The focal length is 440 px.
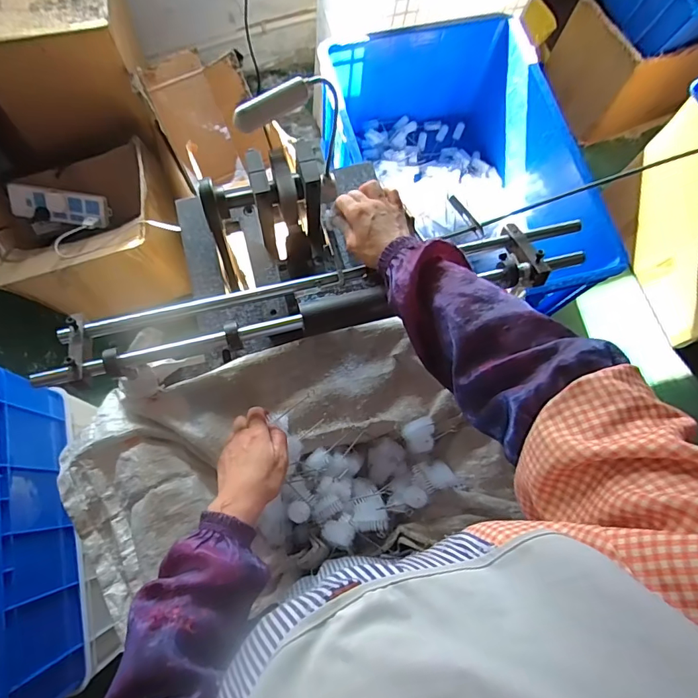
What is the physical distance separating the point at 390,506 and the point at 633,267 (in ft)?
4.09

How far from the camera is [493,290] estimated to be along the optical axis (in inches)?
17.19

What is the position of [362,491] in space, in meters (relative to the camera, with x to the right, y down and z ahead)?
(0.016, 0.193, 0.587)

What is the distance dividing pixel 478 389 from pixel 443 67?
903mm

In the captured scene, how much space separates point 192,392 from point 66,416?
1.938ft

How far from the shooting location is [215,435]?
571mm

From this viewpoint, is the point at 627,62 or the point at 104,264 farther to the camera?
the point at 627,62

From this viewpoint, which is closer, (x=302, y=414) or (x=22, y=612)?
(x=302, y=414)

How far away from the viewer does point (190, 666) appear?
326 mm

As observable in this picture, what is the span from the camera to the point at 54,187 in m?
1.12

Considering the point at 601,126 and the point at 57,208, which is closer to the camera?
the point at 57,208

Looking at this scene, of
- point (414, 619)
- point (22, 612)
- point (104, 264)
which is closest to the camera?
point (414, 619)

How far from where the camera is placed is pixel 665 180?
120.9cm

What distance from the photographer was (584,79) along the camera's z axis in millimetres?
1399

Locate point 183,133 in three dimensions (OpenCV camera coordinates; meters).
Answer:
(-0.434, -0.557, 1.157)

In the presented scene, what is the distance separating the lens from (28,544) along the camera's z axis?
731mm

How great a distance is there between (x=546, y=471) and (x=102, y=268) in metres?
1.09

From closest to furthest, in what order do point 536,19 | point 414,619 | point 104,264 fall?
point 414,619
point 104,264
point 536,19

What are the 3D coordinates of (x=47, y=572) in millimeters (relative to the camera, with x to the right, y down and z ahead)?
(-564, 420, 774)

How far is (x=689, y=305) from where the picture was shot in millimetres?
1264

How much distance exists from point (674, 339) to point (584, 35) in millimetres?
905

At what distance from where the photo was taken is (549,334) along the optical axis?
1.322 feet

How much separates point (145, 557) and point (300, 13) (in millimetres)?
1580
